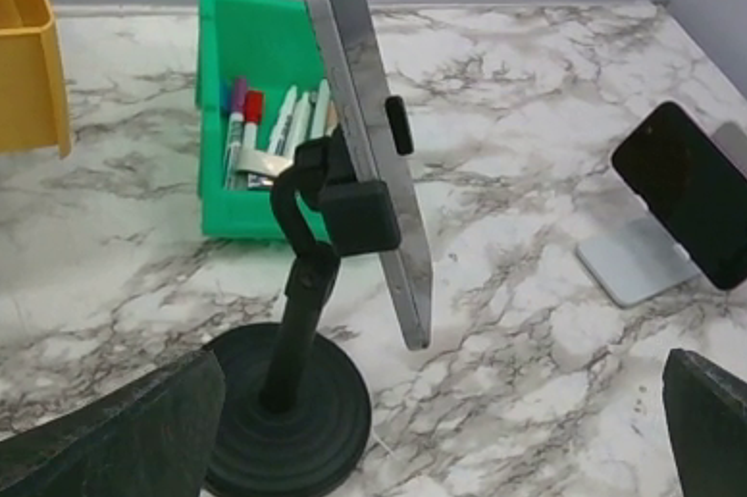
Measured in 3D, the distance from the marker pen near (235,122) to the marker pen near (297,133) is 4 cm.
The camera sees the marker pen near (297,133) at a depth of 56 cm.
